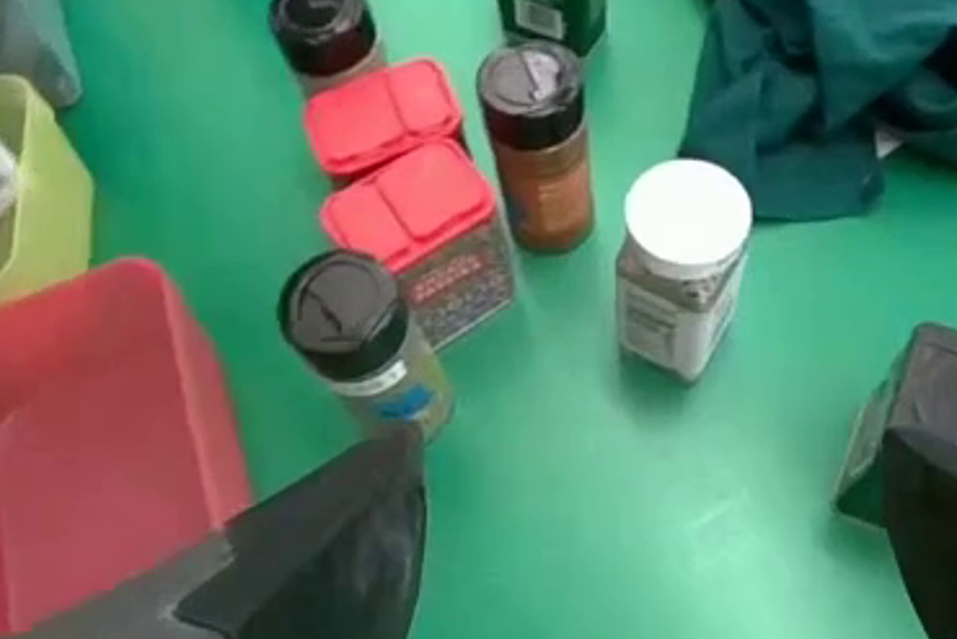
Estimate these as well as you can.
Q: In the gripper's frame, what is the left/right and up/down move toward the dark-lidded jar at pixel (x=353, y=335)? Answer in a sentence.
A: Aligning the claw with the dark-lidded jar at pixel (x=353, y=335) in the gripper frame takes 9.1 centimeters to the left and 5.4 centimeters down.
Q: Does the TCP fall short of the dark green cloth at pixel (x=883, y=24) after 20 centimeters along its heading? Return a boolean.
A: True
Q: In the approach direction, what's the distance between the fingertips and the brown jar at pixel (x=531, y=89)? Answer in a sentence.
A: The approach depth from the fingertips to the brown jar at pixel (x=531, y=89) is about 25.6 centimeters.
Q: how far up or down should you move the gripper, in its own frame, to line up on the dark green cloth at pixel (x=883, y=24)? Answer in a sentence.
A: In the gripper's own frame, the vertical correction needed to align with the dark green cloth at pixel (x=883, y=24) is 4.6 centimeters up.
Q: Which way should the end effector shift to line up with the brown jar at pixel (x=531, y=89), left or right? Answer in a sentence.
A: With the gripper as reference, the brown jar at pixel (x=531, y=89) sits to the left.
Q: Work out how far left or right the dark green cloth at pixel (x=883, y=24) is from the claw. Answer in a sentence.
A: The lateral shift required before the jaws line up with the dark green cloth at pixel (x=883, y=24) is 13.4 centimeters to the right.
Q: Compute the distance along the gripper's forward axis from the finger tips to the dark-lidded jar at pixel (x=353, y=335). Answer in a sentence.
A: Depth-wise, along the approach, the dark-lidded jar at pixel (x=353, y=335) lies in front of the fingers by 17.7 centimeters.
